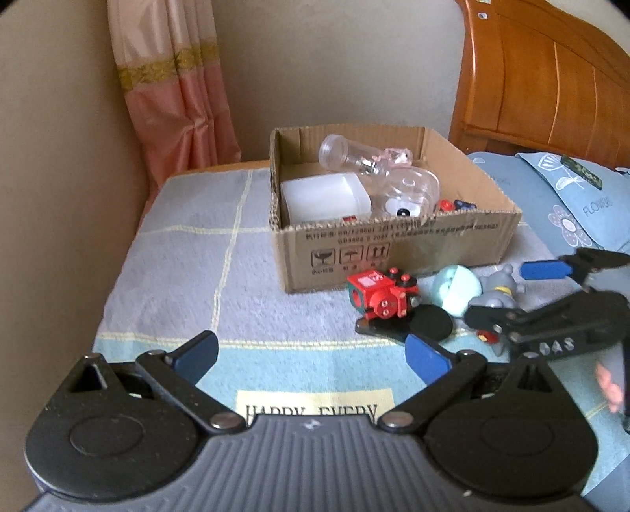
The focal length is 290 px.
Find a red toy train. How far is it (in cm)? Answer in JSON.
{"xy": [379, 295], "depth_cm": 22.7}
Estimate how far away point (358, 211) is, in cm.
28.3
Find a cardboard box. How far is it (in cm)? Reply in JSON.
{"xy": [315, 255], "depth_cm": 24.2}
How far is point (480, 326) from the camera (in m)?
0.18
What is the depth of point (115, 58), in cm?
39.4
